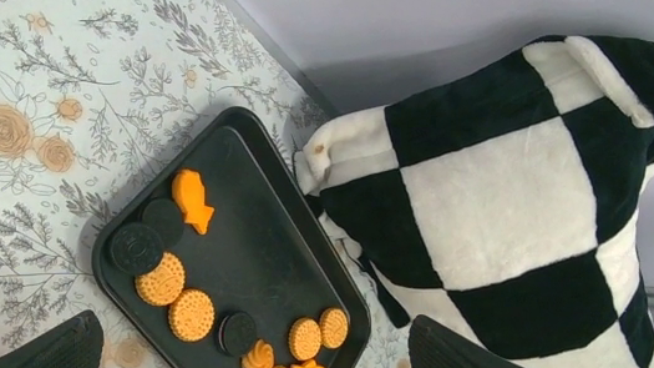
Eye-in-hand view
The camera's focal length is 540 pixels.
- Suppose the planner flips the frame vertically. Which side, right or left, holds the orange fish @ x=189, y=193?
- left
- If the orange fish were pushed a little toward the left edge of the frame, would it get farther from the centre?
- yes
